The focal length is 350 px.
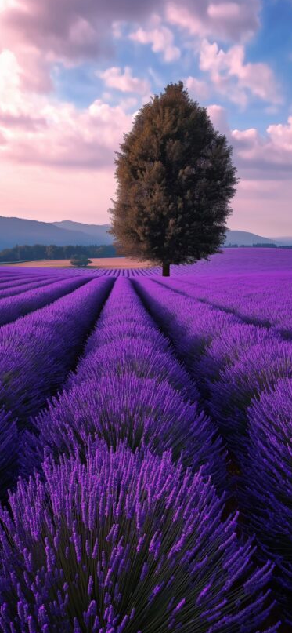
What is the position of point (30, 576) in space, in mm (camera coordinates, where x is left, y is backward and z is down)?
(292, -893, 654)

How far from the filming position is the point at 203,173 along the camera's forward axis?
17782 mm

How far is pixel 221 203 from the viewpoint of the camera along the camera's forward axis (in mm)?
18194

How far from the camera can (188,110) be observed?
1801 cm

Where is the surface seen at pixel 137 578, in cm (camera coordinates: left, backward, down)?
(2, -91, 67)

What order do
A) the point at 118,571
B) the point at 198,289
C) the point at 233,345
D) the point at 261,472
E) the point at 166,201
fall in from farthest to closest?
the point at 166,201 → the point at 198,289 → the point at 233,345 → the point at 261,472 → the point at 118,571

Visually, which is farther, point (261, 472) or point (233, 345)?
point (233, 345)

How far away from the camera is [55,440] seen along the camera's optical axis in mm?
1596

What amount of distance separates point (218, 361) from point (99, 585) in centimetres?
249

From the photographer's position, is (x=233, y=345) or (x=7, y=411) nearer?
(x=7, y=411)

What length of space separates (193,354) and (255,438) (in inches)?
92.0

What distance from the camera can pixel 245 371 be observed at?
249cm

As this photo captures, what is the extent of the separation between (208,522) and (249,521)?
908 millimetres

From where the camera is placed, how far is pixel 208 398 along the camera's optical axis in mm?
3391

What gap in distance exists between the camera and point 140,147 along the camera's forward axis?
57.6 ft

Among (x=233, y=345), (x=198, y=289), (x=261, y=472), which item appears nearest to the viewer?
(x=261, y=472)

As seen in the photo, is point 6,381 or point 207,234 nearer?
point 6,381

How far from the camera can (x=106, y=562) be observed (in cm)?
93

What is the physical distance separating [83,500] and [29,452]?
67 centimetres

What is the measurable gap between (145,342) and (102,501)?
2.20 m

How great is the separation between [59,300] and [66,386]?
503cm

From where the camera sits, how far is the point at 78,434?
1.71 m

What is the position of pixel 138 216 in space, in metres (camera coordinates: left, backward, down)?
(0.40, -17.58, -5.09)
